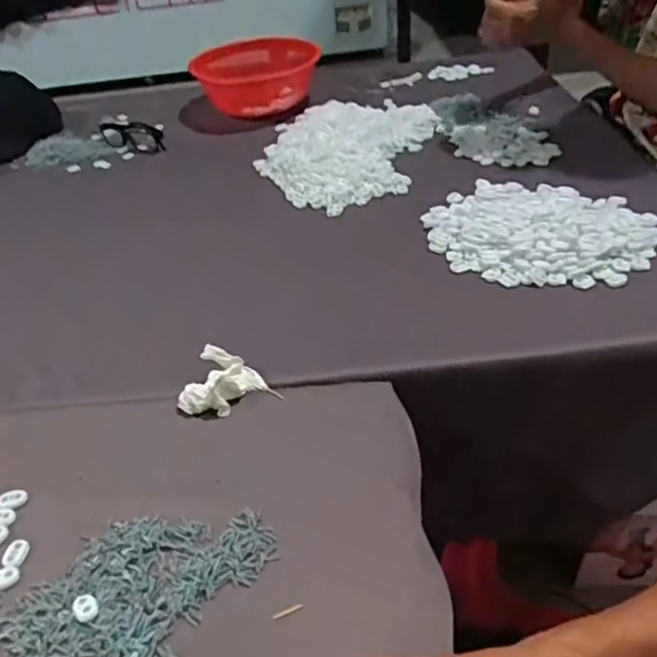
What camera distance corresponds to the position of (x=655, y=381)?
62.1 cm

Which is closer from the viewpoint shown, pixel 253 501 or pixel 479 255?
pixel 253 501

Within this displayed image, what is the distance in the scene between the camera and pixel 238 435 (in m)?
0.548

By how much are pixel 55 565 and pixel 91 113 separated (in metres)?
0.986

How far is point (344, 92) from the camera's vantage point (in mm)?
1205

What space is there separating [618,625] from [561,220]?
0.526 m

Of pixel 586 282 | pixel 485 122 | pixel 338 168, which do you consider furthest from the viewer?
pixel 485 122

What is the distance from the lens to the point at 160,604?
430 millimetres

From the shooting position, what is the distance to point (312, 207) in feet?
2.871

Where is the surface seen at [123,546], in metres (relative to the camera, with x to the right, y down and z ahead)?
(-0.152, 0.162, 0.465)

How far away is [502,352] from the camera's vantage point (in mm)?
613

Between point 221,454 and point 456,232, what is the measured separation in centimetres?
40.8

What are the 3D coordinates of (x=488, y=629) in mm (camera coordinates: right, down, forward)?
(222, 417, 868)

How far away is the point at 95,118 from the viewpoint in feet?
3.973

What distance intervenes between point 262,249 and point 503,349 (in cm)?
38.8

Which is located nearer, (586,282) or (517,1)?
(586,282)

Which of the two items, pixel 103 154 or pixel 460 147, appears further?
pixel 103 154

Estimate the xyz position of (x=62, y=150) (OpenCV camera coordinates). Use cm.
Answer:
(-45.9, -30.7, 108.1)

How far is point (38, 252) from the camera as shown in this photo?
29.80 inches

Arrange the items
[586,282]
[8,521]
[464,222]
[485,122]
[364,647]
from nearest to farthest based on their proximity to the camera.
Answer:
[364,647]
[8,521]
[586,282]
[464,222]
[485,122]

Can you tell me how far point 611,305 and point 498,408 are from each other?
0.166m

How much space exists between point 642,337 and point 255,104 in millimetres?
807

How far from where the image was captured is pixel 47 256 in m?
0.759
